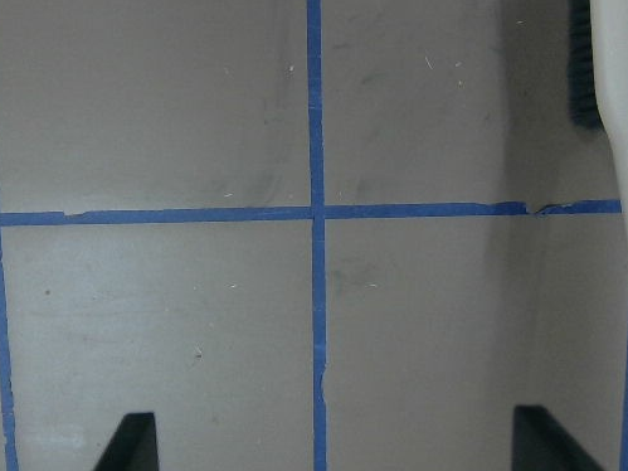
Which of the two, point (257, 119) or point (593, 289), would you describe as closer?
point (257, 119)

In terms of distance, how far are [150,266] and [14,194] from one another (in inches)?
4.49

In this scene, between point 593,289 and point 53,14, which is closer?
point 53,14

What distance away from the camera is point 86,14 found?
405 millimetres

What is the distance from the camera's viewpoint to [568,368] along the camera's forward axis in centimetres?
45.8

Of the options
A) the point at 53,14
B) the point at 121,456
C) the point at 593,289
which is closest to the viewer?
the point at 121,456

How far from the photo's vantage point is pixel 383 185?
1.415 feet

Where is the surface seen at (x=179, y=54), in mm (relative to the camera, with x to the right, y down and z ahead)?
(-97, -130, 411)

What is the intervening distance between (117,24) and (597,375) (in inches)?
17.43

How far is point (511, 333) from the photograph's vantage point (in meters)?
0.452

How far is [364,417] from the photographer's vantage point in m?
0.461

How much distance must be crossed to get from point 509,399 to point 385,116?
9.32 inches

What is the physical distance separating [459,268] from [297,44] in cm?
20.3

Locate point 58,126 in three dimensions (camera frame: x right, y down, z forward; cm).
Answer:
(-18.7, -8.0, 41.7)

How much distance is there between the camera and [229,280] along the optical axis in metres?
0.440

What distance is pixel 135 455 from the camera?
126mm

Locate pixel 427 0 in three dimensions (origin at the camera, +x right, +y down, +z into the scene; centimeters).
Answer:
(8.0, -16.6, 41.0)

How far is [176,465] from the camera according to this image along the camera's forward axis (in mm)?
464

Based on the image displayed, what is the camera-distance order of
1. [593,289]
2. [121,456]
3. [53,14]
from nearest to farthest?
[121,456]
[53,14]
[593,289]

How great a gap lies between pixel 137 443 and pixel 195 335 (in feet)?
1.058

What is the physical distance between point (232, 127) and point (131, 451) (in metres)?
0.322

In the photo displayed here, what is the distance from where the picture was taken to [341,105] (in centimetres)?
42.1

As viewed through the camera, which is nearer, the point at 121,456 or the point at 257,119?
the point at 121,456
